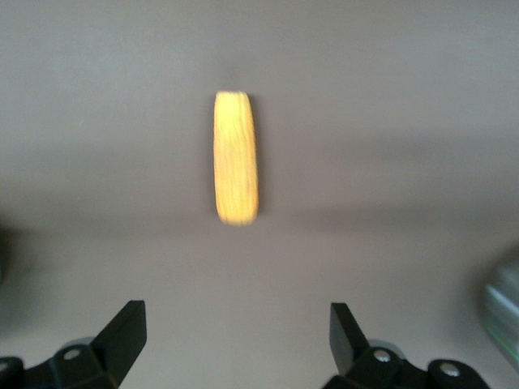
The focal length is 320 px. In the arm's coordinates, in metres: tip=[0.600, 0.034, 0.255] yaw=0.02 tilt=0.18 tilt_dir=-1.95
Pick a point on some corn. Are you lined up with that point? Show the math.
Corn: at (235, 142)
Going straight down, the gripper lands at: (265, 186)
Offset right in the picture ~ -0.031 m
Offset up in the picture ~ 0.063 m
Picture right, in the arm's axes = (cos(yaw), sin(yaw)) = (cos(0.02), sin(0.02)) = (1.000, 0.020)
Picture up, in the arm's axes = (-sin(yaw), cos(yaw)) = (-0.020, 1.000)
Move = offset right * picture right + offset up * picture up = -0.031 * (1.000, 0.020) + 0.063 * (-0.020, 1.000) = (-0.032, 0.062) m
New position = tip + move = (0.600, 0.034) + (-0.032, 0.062) = (0.568, 0.096) m
Length of the move = sqrt((-0.032)**2 + 0.062**2) = 0.070 m
Lined up (within 0.02 m)? 0.070 >= 0.02, so no
